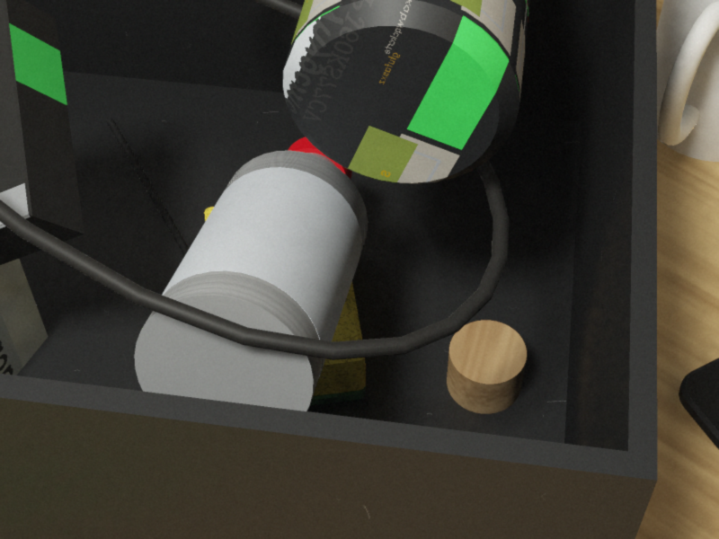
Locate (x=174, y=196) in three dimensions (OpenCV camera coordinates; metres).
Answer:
(-0.088, -0.035, 0.580)

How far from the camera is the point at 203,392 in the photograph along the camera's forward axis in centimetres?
39.4

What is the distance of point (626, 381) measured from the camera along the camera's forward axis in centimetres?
32.0

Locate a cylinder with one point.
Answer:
(485, 366)

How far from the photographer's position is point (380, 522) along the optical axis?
1.107 feet

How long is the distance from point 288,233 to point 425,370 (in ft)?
0.42

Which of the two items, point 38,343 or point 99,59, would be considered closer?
point 38,343

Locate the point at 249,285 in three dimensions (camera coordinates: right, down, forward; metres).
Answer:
(-0.035, 0.005, 0.382)

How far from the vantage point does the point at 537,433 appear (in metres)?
0.50

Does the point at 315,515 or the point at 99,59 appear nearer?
the point at 315,515

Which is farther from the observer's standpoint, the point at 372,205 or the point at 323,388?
the point at 372,205

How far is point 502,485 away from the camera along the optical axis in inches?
12.23

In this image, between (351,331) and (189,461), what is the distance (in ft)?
0.55

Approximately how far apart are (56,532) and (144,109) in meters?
0.29

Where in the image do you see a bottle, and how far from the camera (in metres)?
(261,280), 0.386 metres

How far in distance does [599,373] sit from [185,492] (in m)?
0.14

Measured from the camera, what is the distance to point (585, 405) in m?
0.42

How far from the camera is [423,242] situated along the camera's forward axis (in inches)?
22.07

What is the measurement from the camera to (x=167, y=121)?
611mm
